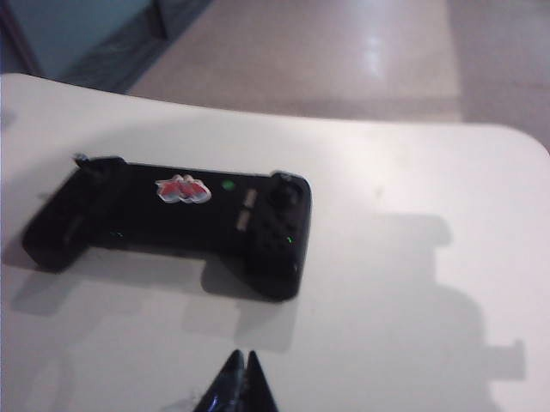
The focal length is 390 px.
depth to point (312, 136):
0.43 meters
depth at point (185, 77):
1.99 meters
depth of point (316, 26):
2.35 meters
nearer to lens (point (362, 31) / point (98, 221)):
point (98, 221)
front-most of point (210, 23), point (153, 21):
point (153, 21)
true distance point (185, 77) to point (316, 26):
0.89 meters
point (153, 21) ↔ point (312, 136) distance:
2.02 meters
